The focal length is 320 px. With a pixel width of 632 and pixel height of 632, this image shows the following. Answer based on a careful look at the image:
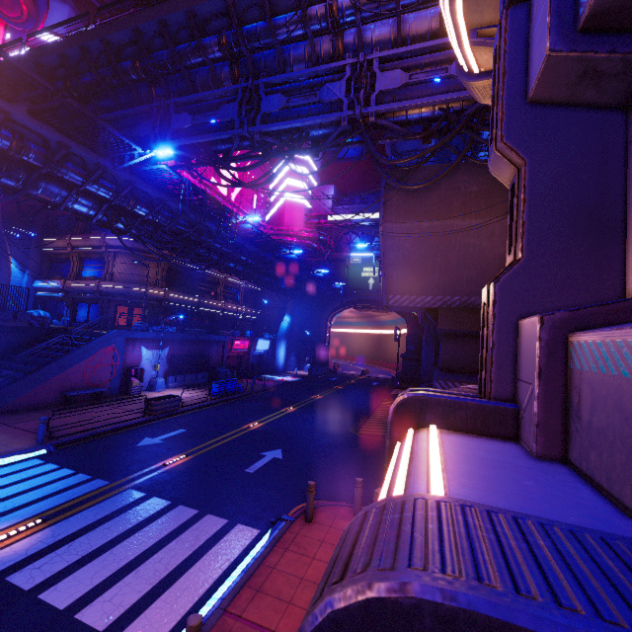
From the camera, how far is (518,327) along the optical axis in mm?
2051

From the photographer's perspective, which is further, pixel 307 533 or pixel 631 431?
pixel 307 533

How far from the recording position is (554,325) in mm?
1672

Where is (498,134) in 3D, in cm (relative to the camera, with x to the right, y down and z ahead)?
(130, -129, 225)

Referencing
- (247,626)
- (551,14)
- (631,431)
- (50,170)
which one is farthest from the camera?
(50,170)

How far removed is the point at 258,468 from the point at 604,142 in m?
13.6

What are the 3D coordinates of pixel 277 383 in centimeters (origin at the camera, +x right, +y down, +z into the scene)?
(-425, 756, 3531)

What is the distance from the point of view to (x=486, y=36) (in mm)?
3445

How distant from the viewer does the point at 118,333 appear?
22281mm

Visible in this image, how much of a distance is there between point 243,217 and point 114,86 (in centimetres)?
915

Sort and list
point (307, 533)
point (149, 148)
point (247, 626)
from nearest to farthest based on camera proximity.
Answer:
point (247, 626), point (307, 533), point (149, 148)

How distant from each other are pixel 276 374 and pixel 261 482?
104ft

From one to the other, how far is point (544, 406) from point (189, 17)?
1869cm

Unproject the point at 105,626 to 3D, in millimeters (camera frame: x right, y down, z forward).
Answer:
(-3763, 5544, 5641)

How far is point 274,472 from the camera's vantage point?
12500 millimetres

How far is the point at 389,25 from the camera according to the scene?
12.4 metres

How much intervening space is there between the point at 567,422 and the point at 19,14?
1714 inches

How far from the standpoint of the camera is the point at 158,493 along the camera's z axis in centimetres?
1026

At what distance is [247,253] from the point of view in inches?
1101

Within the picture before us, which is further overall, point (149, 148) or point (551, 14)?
point (149, 148)

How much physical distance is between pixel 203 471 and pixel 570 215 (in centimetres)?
1339

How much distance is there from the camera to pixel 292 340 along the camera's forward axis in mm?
47125

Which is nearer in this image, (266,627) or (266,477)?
(266,627)
